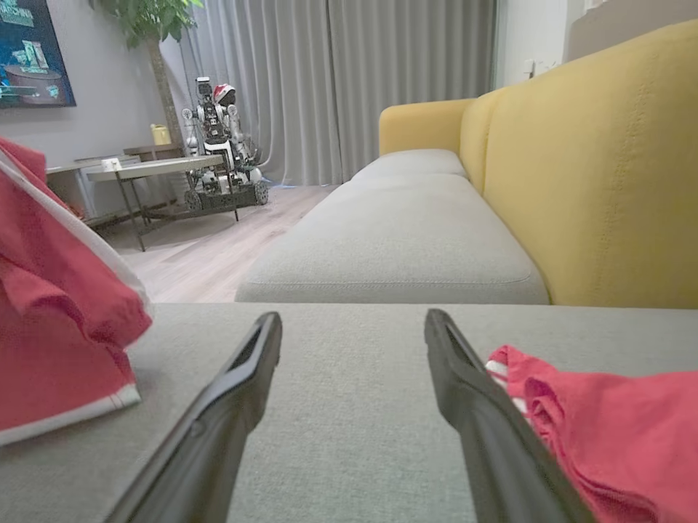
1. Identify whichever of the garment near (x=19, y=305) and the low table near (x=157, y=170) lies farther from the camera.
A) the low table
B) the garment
A) the low table
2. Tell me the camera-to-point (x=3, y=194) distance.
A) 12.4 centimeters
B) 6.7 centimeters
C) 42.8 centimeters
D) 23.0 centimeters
D) 23.0 centimeters
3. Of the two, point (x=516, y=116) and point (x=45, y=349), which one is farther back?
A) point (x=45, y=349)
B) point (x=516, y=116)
B) point (x=516, y=116)
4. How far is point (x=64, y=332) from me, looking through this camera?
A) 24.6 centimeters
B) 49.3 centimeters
A) 24.6 centimeters
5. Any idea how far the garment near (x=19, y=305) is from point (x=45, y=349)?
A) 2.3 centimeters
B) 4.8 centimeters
B) 4.8 centimeters
